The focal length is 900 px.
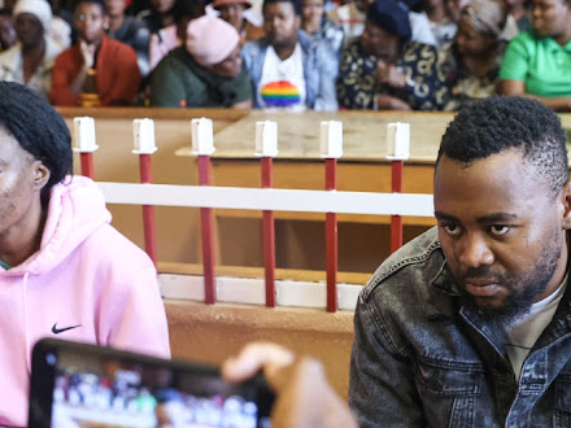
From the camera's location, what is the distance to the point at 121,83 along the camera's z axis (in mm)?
4680

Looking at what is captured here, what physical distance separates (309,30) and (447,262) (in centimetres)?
359

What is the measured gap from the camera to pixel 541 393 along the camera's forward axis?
158 centimetres

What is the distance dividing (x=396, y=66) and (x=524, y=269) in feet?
9.90

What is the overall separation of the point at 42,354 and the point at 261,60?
11.8 ft

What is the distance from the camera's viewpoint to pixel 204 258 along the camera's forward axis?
2509mm

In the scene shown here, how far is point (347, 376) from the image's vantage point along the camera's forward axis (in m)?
2.42

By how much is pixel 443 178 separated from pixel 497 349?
0.32 metres

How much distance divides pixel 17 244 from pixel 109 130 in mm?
2041

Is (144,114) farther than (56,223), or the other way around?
(144,114)

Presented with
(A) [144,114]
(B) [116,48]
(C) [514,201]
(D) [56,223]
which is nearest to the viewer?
(C) [514,201]

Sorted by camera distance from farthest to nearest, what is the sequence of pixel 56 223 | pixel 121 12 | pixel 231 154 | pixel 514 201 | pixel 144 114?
1. pixel 121 12
2. pixel 144 114
3. pixel 231 154
4. pixel 56 223
5. pixel 514 201

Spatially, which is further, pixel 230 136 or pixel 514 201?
pixel 230 136

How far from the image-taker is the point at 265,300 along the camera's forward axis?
8.24 feet

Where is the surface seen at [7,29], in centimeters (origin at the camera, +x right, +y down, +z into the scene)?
(-166, -110, 538)

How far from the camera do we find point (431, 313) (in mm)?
1610

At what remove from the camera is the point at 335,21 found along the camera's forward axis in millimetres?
5914

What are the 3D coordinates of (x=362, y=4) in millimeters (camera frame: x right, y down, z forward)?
(489, -1326, 5738)

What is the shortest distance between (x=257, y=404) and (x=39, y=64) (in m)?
4.66

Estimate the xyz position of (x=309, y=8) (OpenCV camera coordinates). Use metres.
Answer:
(0.13, -1.12, 4.93)

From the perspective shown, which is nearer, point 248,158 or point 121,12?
point 248,158

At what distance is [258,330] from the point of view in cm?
248

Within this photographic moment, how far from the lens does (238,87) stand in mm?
4348
